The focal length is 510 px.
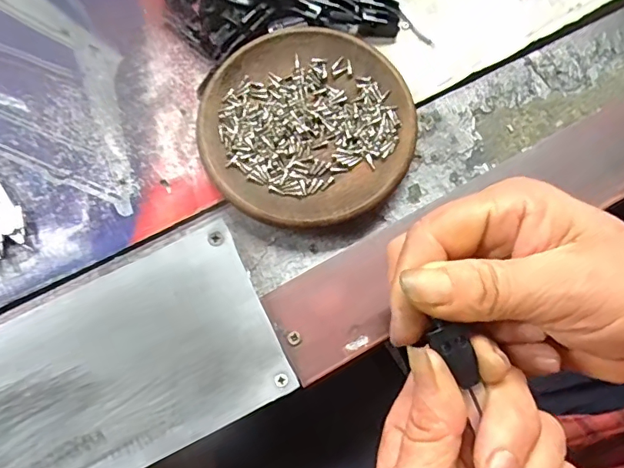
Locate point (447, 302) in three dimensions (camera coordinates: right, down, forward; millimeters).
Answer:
(47, 24, 177)

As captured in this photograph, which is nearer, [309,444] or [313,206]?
[313,206]

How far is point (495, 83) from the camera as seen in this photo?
0.979 ft

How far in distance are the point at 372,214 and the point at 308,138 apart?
0.055 meters

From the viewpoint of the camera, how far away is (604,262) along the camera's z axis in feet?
0.582

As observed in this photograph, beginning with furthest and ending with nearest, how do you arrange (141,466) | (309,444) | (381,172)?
(309,444) > (381,172) > (141,466)

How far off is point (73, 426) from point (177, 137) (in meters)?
0.157

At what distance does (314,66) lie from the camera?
290 millimetres

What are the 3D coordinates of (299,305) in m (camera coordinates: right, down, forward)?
(-0.006, 0.037, 0.264)

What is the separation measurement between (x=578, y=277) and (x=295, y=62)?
0.625ft

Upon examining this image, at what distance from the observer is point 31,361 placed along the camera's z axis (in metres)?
0.251

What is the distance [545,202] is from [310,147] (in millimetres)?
132

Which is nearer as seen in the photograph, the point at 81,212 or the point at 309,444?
the point at 81,212

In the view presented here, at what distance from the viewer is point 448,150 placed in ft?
0.943

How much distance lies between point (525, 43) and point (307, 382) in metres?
0.231

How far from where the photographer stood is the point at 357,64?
287mm

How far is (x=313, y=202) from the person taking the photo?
26.9 centimetres

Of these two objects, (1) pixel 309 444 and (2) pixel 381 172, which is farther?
(1) pixel 309 444

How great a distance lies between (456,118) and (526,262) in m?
0.135

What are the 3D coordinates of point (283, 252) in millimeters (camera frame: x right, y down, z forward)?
(-15, 10, 274)

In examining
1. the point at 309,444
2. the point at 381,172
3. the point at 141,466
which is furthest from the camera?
the point at 309,444

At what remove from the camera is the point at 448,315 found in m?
0.179

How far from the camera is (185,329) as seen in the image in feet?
0.829
